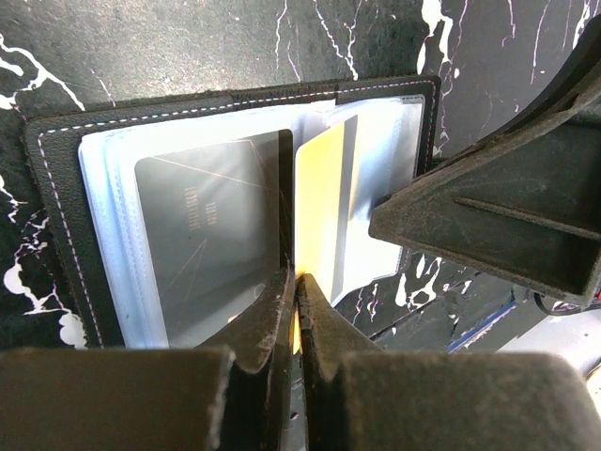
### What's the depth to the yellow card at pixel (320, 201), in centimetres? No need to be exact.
The camera is 16 centimetres from the yellow card at pixel (320, 201).

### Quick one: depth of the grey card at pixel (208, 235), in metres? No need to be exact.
The camera is 0.13 metres from the grey card at pixel (208, 235).

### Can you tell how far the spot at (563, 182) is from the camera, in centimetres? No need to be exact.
Close to 14 centimetres.

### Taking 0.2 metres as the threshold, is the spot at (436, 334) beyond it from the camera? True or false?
True.

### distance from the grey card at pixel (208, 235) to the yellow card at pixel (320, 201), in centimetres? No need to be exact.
roughly 5 centimetres

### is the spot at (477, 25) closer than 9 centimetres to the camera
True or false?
False.

